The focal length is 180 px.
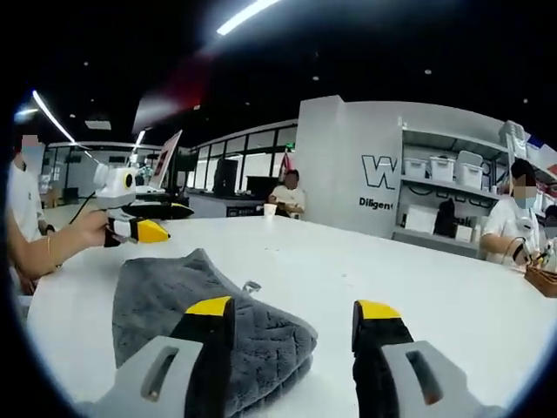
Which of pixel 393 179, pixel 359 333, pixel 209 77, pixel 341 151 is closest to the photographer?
pixel 359 333

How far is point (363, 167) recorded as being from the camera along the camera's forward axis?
250.9 centimetres

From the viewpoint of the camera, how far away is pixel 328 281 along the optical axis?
35.1cm

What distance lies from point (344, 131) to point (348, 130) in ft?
0.258

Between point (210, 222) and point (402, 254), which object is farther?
point (210, 222)

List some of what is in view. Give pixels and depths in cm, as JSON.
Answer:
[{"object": "towel", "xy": [165, 296], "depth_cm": 16.5}]

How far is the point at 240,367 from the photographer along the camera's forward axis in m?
0.095

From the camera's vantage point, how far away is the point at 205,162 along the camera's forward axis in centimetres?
543.2

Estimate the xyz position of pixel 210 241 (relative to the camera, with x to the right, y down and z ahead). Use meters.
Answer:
(-0.228, 0.070, 0.502)

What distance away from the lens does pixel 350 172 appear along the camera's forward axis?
2623mm

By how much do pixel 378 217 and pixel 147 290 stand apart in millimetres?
2694

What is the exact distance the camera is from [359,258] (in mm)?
517

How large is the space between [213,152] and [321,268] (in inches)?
235.12

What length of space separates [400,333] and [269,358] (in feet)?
0.302

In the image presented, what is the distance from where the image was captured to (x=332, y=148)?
8.516 ft

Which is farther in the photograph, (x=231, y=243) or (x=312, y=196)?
(x=312, y=196)

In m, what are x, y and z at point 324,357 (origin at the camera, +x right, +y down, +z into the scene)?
(0.039, 0.152, 0.155)

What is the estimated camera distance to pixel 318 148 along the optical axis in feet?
8.938
